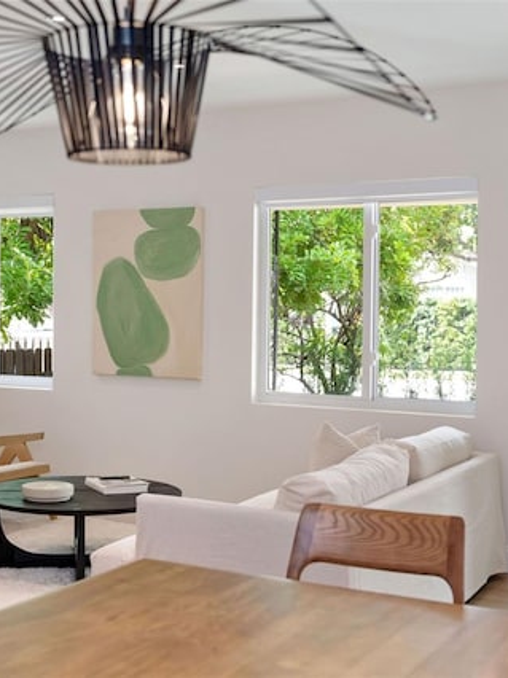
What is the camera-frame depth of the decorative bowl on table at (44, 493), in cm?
514.5
